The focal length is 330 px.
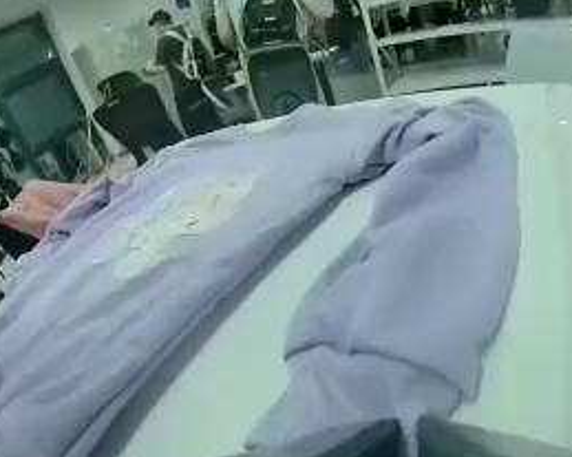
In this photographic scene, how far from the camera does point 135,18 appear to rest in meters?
4.431

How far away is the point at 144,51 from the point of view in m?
4.110

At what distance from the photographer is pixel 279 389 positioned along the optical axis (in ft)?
0.466

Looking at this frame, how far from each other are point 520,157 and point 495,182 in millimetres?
48

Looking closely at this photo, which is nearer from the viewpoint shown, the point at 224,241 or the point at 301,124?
the point at 224,241

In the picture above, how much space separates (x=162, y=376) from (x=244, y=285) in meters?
0.072

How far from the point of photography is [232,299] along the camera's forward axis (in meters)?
0.211

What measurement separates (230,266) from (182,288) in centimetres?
3.6

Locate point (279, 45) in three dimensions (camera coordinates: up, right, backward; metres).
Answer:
(0.887, -0.073, -1.586)

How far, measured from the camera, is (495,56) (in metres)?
2.856

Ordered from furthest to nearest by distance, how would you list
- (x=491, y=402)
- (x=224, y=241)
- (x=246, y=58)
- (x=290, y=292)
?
(x=246, y=58) > (x=224, y=241) > (x=290, y=292) > (x=491, y=402)

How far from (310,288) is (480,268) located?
0.094 metres

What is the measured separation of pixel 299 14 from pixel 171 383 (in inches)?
71.61

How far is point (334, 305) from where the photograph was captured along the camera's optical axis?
15.8 centimetres

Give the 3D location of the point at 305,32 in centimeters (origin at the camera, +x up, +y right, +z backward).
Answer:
(98.8, 4.9, -160.6)

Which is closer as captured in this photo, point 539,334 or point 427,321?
point 539,334

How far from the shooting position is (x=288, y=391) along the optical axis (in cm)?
13.7

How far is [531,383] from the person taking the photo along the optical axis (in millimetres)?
88

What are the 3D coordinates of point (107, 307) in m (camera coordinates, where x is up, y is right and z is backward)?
(-0.061, -0.150, -0.275)

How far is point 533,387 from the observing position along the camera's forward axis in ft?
0.284

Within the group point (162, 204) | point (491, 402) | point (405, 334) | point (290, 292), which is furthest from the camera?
point (162, 204)

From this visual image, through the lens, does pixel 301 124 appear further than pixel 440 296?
Yes

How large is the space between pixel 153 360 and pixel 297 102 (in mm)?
1691
